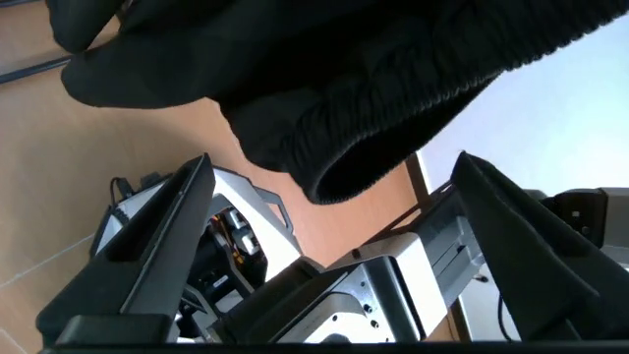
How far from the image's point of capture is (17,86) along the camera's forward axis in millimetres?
865

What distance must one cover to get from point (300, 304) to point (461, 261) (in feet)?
0.828

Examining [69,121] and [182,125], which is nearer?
[69,121]

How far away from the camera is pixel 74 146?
94.4cm

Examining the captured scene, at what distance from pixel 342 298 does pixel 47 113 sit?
0.996 meters

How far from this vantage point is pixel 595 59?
43.84 inches

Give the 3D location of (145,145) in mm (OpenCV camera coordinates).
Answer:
(-543, -102, 1051)

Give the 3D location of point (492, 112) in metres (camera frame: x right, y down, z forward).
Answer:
(0.822, -0.289, 1.459)

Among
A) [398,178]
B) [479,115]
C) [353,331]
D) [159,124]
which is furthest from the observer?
[398,178]

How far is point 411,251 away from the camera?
409mm

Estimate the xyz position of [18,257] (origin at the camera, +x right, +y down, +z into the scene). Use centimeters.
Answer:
(-80.6, 22.3, 88.0)

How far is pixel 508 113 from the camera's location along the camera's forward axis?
4.645 ft

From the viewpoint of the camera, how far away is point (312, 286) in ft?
1.311

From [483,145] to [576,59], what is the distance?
50.0 cm

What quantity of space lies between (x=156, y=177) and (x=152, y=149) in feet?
0.398

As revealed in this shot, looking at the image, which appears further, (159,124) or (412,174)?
(412,174)

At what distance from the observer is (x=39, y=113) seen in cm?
89.6

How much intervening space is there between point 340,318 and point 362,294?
0.051m

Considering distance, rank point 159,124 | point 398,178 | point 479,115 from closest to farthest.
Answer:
1. point 159,124
2. point 479,115
3. point 398,178

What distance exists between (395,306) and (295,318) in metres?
0.141

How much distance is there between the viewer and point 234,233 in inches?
42.76

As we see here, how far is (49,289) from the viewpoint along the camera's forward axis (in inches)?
36.15

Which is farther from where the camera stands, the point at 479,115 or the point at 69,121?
the point at 479,115
